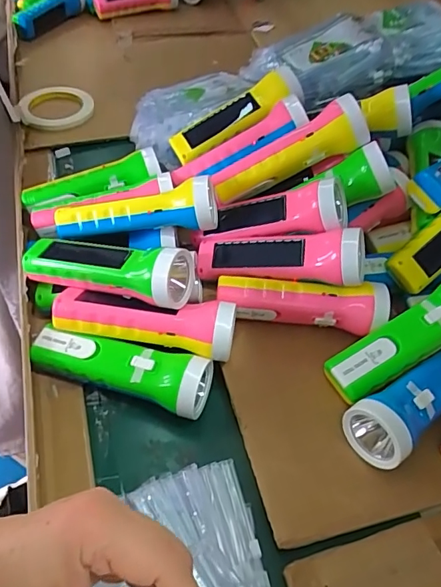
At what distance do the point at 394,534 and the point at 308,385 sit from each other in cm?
13.0

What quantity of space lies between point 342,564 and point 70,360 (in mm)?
271

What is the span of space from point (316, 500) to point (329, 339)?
0.481 feet

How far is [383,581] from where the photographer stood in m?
0.33

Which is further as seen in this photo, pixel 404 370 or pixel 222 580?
pixel 404 370

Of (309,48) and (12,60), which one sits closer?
(309,48)

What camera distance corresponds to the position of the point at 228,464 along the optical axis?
0.38 meters

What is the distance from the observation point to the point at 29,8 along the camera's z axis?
0.81 metres

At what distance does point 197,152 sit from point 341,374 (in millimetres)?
288

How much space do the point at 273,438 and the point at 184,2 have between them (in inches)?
33.36

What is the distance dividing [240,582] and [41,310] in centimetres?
30.3

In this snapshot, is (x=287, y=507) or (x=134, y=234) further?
(x=134, y=234)

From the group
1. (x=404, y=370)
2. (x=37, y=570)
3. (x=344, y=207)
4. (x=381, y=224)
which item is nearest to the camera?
(x=37, y=570)

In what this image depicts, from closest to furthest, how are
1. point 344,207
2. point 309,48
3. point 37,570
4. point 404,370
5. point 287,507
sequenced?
point 37,570, point 287,507, point 404,370, point 344,207, point 309,48

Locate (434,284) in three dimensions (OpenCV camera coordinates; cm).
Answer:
(20.3, -0.9, 44.0)

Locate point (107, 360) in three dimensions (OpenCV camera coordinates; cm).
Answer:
(-9.9, 5.9, 40.9)

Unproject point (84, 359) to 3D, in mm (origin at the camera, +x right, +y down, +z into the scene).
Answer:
(-120, 58, 411)

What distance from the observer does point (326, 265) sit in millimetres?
424

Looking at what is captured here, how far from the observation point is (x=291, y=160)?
0.46 metres

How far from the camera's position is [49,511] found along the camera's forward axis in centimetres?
21.9

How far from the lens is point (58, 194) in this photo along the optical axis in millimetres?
543

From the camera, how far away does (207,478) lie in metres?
0.37

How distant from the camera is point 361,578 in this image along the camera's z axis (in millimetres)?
332
